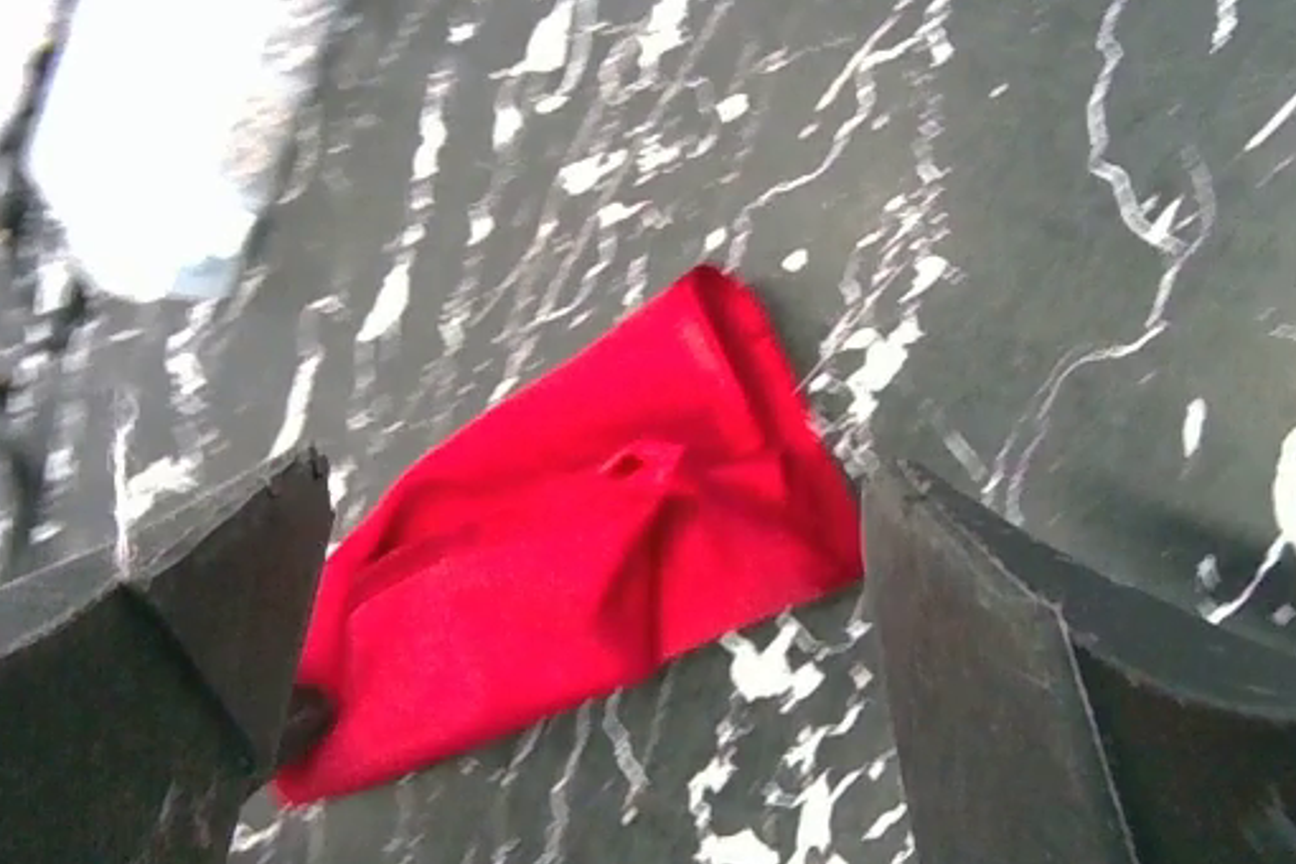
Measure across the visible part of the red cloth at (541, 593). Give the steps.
Physical size ~ 8.6 cm
Opposite edges: (463, 431), (592, 696)
Size in pixels = sqrt((592 - 463)**2 + (696 - 431)**2) = 295 px
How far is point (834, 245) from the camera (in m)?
0.274
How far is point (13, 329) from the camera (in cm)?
60.1
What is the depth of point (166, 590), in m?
0.097
